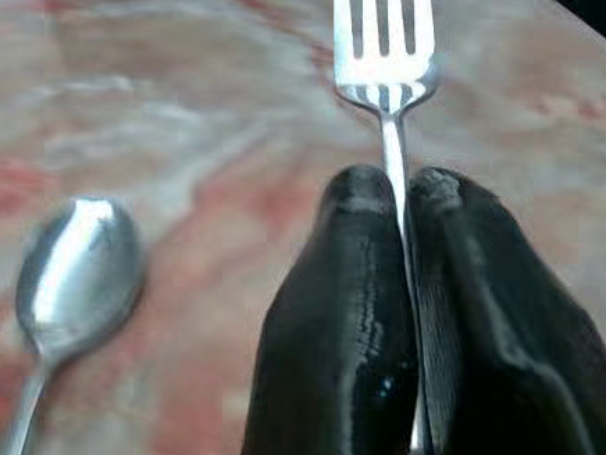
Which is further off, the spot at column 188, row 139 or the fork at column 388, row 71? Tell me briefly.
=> The spot at column 188, row 139.
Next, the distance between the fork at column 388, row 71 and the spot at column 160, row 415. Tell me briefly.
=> approx 10.5 centimetres
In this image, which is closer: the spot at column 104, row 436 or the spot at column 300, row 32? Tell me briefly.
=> That's the spot at column 104, row 436.
